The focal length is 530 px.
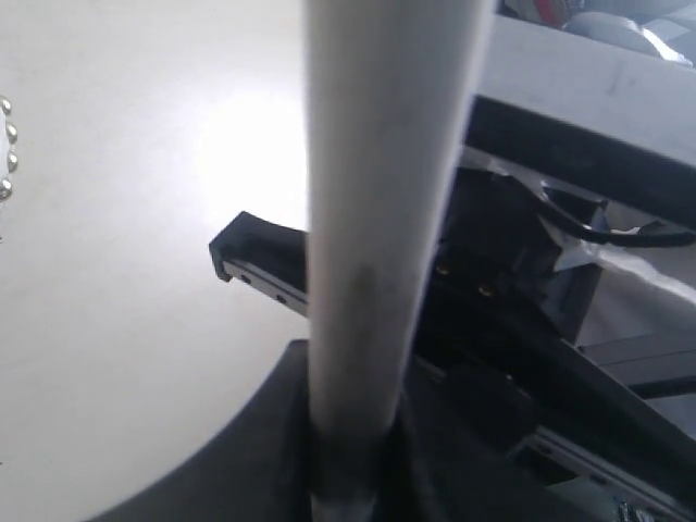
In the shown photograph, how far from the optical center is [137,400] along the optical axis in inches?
13.58

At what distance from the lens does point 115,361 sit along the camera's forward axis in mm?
339

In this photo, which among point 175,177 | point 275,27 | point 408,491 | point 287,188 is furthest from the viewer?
point 275,27

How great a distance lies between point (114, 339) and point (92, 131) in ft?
0.466

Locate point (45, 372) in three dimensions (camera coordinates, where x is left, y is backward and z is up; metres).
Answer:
(0.169, -0.303, -0.076)

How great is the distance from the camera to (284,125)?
1.826ft

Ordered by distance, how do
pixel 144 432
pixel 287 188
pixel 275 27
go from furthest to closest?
pixel 275 27, pixel 287 188, pixel 144 432

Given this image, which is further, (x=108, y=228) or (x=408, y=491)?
(x=108, y=228)

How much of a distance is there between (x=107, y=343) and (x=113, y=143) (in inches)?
5.50

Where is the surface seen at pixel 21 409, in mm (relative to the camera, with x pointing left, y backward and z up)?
(173, -288, -92)

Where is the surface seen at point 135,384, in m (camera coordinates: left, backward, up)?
(0.135, -0.346, -0.095)

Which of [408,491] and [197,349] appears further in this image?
[197,349]

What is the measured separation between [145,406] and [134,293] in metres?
0.074

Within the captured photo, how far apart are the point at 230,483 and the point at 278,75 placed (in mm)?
549

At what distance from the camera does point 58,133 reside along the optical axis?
0.347 metres

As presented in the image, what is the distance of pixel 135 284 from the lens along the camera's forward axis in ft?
1.197

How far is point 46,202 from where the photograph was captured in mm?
328

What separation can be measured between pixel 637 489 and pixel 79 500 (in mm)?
291

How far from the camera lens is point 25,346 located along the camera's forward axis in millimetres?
298

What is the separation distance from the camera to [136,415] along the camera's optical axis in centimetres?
34.2

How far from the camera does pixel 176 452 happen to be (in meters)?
0.358

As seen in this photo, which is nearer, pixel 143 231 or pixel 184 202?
pixel 143 231

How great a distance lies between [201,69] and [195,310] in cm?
21.6
